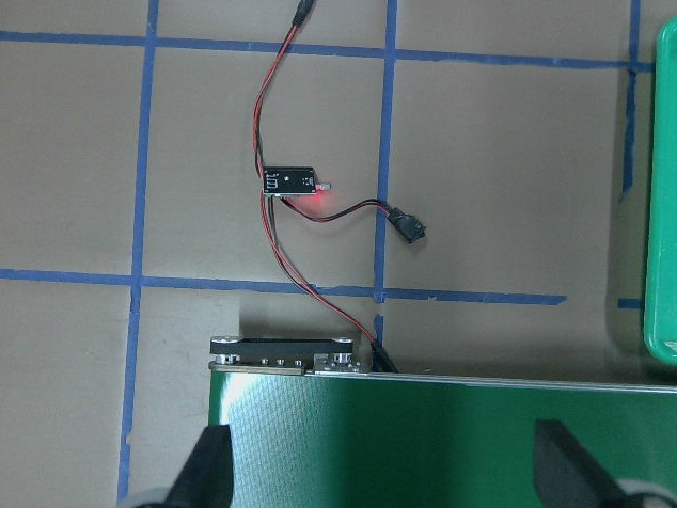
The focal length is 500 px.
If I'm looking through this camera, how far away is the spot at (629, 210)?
approx. 49.4 centimetres
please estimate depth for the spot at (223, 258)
approx. 49.2 centimetres
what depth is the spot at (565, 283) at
approx. 49.2 centimetres
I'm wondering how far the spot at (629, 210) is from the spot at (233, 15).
approx. 44.3 centimetres
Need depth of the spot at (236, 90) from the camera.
approx. 49.8 centimetres
